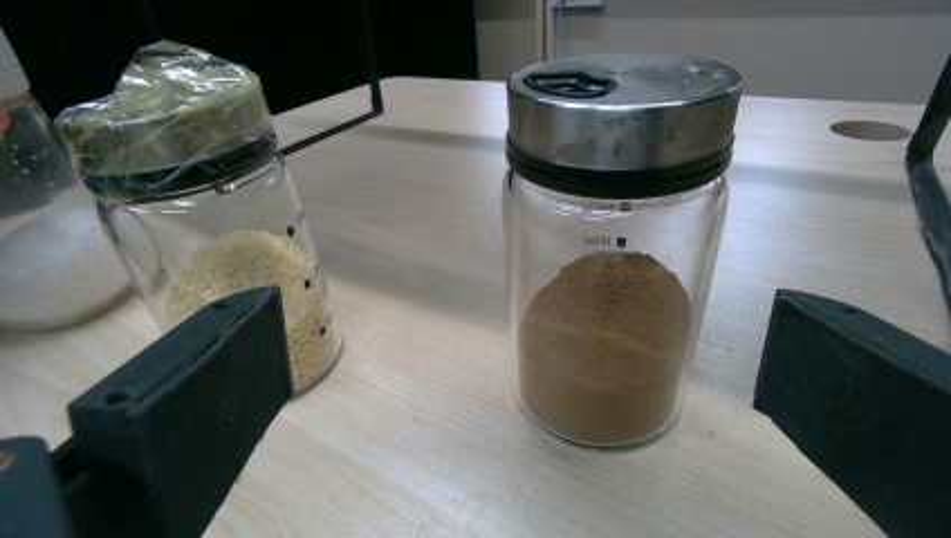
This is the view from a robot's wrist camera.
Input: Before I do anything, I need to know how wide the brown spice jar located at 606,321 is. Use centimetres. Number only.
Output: 4.8
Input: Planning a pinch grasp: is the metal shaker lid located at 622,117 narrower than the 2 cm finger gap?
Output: no
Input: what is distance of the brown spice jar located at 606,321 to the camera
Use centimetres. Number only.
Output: 12.6
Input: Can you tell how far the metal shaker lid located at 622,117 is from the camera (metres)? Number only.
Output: 0.099
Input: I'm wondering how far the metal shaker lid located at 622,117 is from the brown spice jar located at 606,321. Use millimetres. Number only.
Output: 52
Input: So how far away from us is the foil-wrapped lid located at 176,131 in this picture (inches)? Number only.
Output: 5.1
